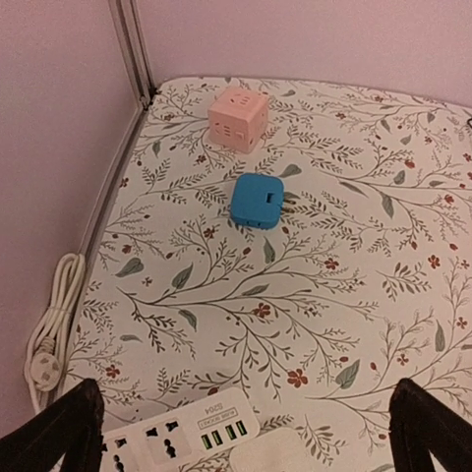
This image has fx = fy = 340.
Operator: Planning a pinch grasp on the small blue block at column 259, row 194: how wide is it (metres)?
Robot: The estimated width of the small blue block at column 259, row 194 is 0.056 m.
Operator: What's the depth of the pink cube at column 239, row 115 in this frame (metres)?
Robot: In this image, the depth of the pink cube at column 239, row 115 is roughly 0.389 m.
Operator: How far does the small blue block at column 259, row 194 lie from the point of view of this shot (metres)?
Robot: In camera coordinates, the small blue block at column 259, row 194 has a depth of 0.381 m.
